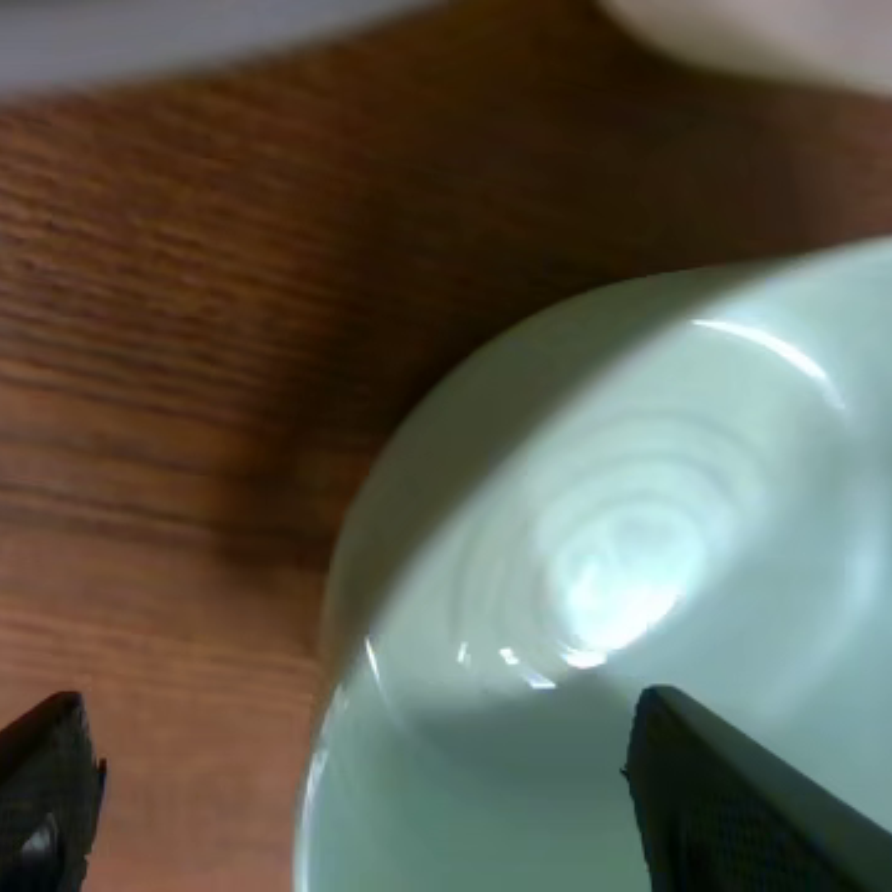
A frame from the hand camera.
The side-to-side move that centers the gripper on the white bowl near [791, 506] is 7cm right.
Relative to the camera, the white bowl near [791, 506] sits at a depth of 13cm.
